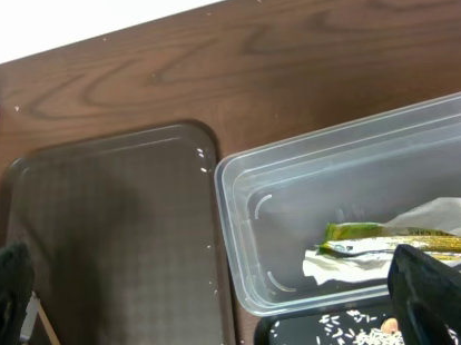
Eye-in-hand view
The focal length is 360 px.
- Quick sanity check: is the green packet located at 351,229 closer than 6 inches to the end effector tips? (Y/N)
- N
